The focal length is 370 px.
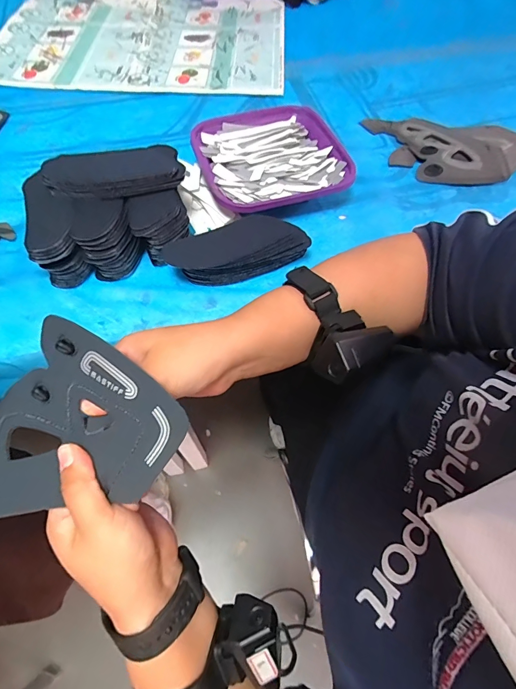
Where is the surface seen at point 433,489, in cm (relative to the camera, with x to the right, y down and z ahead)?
(12.3, 10.2, 25.9)

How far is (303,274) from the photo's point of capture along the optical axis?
0.30 m

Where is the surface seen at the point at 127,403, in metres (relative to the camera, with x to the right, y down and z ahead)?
(-0.081, 0.037, 0.230)

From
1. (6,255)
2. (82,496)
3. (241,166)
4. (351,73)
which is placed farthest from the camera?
(351,73)

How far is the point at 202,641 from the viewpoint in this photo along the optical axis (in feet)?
0.82

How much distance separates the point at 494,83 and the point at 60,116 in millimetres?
769

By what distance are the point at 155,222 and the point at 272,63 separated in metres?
0.48

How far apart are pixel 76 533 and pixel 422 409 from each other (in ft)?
0.90

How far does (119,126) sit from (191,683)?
0.68 metres

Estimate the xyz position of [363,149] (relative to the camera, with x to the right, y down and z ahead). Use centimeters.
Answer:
(15.7, -29.1, 55.1)

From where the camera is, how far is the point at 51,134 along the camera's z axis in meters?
0.57

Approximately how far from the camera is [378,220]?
18.80 inches

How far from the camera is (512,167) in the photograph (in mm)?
537

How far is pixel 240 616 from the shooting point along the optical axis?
9.99 inches

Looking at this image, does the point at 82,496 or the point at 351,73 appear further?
the point at 351,73

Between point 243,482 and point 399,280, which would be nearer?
point 399,280

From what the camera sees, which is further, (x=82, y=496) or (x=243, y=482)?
(x=243, y=482)

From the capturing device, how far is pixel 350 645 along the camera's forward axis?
0.793 feet

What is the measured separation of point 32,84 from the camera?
0.64 m

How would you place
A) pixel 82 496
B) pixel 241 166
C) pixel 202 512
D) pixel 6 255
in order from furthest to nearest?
1. pixel 202 512
2. pixel 241 166
3. pixel 6 255
4. pixel 82 496

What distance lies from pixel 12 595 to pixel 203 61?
0.84 metres

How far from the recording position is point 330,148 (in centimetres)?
49.2

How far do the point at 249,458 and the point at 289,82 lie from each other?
0.90 meters
